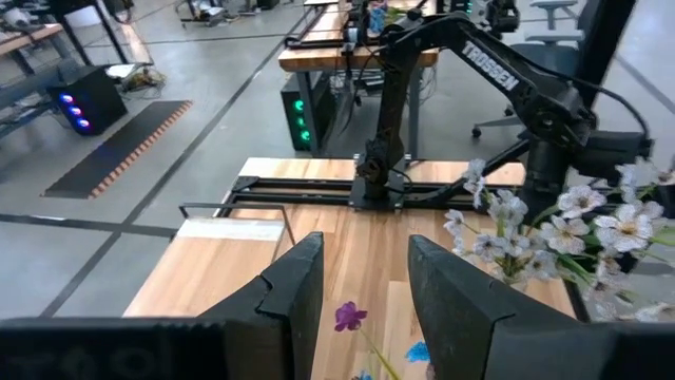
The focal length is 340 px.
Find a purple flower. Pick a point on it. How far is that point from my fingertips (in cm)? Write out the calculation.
Where the fingertips would meet: at (371, 252), depth ≈ 11.0 cm
Purple flower: at (350, 316), depth ≈ 35.4 cm
Forward = object depth - fingertip depth = 35.4 - 11.0 = 24.4 cm
Right of the fingertips ≈ 0.1 cm
Down from the fingertips ≈ 10.9 cm
Distance = sqrt(forward^2 + right^2 + down^2) = sqrt(24.4^2 + 0.1^2 + 10.9^2) = 26.7 cm
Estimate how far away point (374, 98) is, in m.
2.88
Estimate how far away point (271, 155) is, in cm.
253.7
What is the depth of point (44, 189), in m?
2.51
